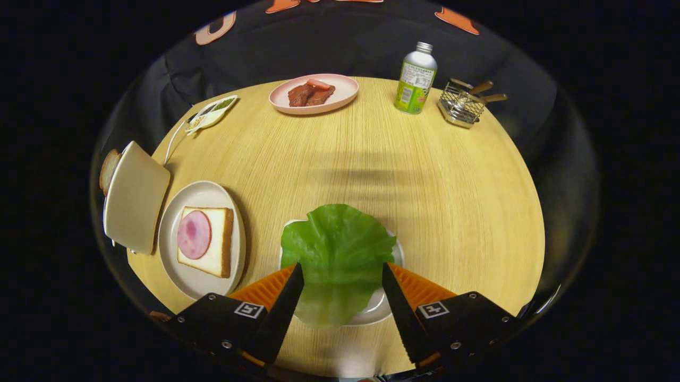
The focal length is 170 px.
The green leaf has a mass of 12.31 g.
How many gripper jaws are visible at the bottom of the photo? Two gripper jaws.
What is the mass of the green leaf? The green leaf has a mass of 12.31 g.
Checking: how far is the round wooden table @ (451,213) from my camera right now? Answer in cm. About 21.5 centimetres.
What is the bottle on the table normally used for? It is normally used for holding a liquid.
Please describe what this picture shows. A two-jawed gripper is positioned at a green leaf over a pale plate on a wooden table, with a slice of bread topped with a round pink slice, a pink plate of reddish-brown food, a bottle and a small metal basket also in view.
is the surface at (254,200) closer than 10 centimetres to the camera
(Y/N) N.
